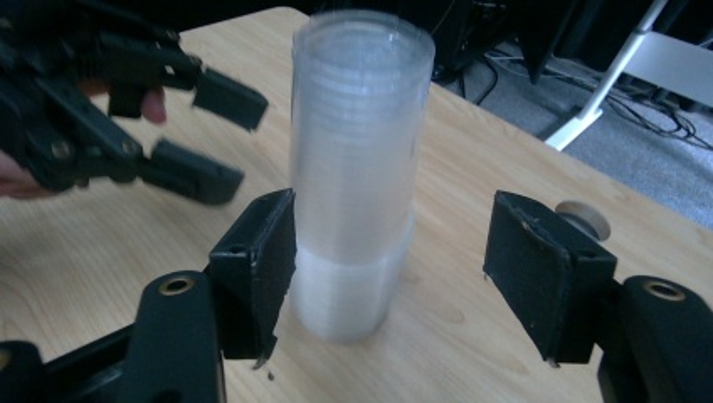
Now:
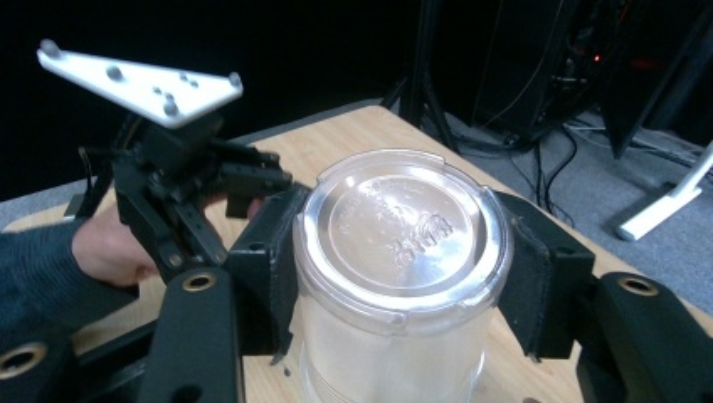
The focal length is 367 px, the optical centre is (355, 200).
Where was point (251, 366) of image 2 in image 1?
[133, 289]
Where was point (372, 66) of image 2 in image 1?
out of view
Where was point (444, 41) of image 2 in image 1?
out of view
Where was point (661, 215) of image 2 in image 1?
[571, 135]
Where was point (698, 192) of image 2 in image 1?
[600, 113]
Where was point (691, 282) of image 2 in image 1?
[595, 193]
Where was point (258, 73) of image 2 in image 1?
out of view
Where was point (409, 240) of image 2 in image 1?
out of view
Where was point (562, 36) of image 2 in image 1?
out of view
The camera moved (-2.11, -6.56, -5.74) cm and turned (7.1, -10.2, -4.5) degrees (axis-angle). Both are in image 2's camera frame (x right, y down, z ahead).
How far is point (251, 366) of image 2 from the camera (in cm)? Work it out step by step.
In image 1: (133, 289)
Lens distortion: small
Corrected for the turn = (133, 289) rotated by (-7.1, 10.2, 4.5) degrees = (201, 314)
Shift in y = 314 − 366 = -52 px
Pixels from centre = 314 − 200 = 114 px
Depth = (focal length × move down − pixels from centre × move ahead) / shift = (367 × (-6.56) − 114 × (-5.74)) / (-52) = (-2407.52 − (-654.36)) / (-52) = -1753.16 / (-52) = 33.7 cm
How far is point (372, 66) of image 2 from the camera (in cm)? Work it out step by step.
In image 1: out of view, so can't triangulate
Depth by eye ≈ 149.4 cm
